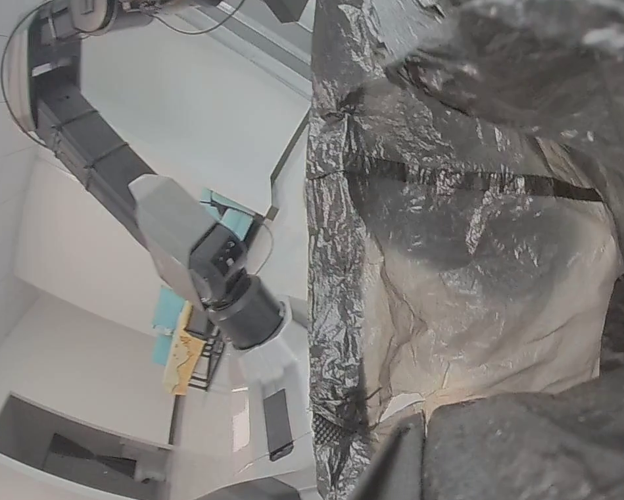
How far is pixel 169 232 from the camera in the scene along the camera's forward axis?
42.0 cm

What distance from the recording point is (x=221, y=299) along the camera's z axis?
1.425ft

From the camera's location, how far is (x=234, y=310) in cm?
44.0

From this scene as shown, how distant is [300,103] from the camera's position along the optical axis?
13.179 feet
